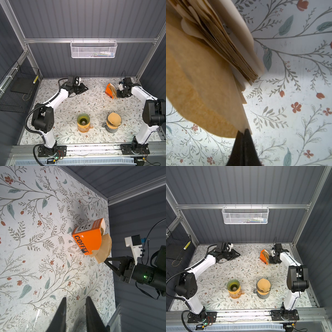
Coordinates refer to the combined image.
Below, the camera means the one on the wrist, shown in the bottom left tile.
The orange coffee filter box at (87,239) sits 10.2 in from the gripper's fingertips.
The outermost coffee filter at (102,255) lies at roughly 13.9 in from the camera.
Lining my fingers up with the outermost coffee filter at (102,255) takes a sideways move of 4.2 in to the right.
